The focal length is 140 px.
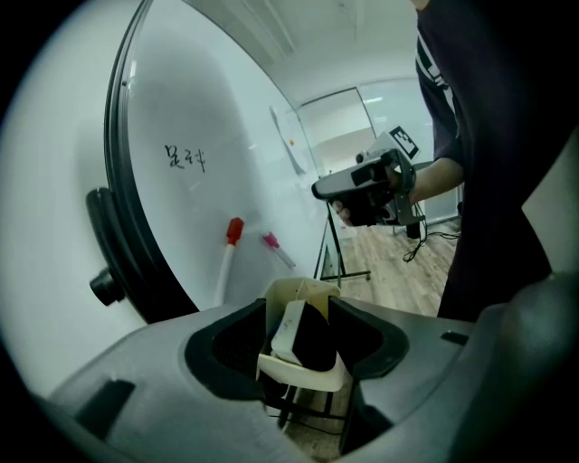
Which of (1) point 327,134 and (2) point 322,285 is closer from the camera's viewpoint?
(2) point 322,285

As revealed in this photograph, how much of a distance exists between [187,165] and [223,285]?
0.427ft

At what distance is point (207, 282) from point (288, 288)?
0.12 m

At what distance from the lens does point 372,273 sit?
64.62 inches

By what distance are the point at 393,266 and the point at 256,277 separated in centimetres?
203.6

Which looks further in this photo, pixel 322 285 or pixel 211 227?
pixel 322 285

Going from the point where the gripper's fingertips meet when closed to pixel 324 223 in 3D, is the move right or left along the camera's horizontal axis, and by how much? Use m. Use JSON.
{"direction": "right", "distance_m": 0.182}

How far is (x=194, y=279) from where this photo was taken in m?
0.10

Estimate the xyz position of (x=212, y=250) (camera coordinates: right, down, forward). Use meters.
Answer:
(-0.083, 0.018, 0.127)

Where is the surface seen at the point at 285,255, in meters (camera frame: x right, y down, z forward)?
(-0.016, 0.045, 0.258)

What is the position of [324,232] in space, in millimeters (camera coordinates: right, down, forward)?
(174, 5, 765)

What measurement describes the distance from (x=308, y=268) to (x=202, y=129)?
1.265 ft

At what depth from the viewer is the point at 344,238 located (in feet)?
9.29

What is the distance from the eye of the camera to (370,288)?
1433 millimetres

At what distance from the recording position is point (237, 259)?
0.16 meters

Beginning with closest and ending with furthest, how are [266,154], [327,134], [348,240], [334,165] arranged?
[266,154], [348,240], [327,134], [334,165]

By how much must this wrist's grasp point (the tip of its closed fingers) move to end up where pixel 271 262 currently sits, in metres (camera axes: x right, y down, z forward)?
(-0.044, -0.002, 0.112)

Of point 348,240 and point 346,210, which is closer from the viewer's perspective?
point 346,210

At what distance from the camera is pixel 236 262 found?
15.4 cm

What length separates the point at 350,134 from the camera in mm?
2897

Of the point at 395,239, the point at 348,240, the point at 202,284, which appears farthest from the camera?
the point at 348,240

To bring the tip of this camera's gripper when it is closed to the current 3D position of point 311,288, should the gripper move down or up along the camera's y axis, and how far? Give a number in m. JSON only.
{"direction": "down", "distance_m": 0.034}

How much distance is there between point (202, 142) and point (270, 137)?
0.849ft

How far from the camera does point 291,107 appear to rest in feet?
2.63

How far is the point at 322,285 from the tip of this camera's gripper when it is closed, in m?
0.09

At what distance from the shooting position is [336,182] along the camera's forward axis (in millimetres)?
164

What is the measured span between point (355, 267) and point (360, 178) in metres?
2.01
